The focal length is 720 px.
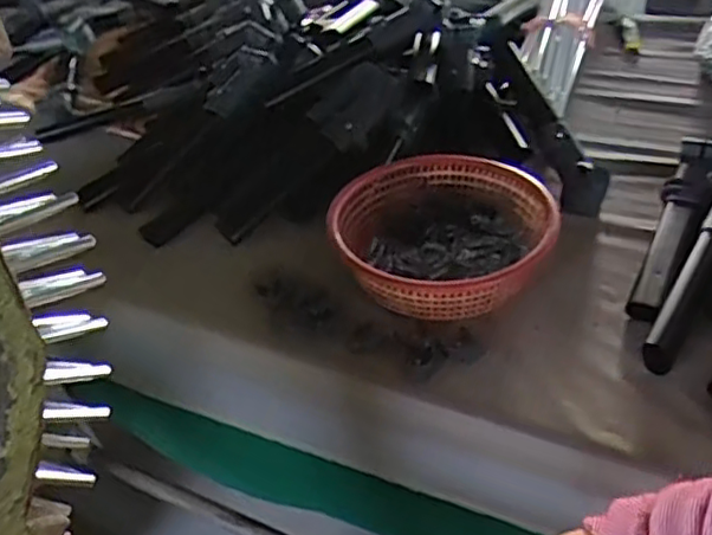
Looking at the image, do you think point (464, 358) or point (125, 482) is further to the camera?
point (125, 482)

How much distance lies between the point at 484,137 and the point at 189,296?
1.739ft

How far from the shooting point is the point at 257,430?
3.469 ft

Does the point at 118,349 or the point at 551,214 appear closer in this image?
the point at 551,214

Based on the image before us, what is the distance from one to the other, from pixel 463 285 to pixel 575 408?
0.618 feet

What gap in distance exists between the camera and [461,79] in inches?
49.40

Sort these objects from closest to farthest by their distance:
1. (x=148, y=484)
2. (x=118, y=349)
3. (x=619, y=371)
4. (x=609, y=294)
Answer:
(x=619, y=371)
(x=609, y=294)
(x=118, y=349)
(x=148, y=484)

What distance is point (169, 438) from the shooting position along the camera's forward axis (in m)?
1.181

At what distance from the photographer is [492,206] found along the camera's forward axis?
1.077 m

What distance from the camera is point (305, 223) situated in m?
1.216

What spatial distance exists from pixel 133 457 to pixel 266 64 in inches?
31.63

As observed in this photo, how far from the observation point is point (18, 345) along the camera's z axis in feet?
0.720

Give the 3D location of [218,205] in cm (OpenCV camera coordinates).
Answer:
(-22.8, -10.3, 119.5)

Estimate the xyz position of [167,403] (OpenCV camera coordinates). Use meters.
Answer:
(-0.293, 0.210, 1.121)

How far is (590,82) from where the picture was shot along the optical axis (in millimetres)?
1495

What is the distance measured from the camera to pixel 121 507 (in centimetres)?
152.6

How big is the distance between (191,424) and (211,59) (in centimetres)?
70.0

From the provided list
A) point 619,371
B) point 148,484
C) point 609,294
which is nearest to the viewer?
point 619,371

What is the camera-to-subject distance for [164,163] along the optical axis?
1213mm

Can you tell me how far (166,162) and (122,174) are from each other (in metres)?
0.092

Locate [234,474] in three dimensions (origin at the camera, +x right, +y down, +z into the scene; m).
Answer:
(-0.194, 0.330, 1.155)

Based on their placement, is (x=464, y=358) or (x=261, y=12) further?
(x=261, y=12)

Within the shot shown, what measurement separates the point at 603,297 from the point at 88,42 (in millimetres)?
1348
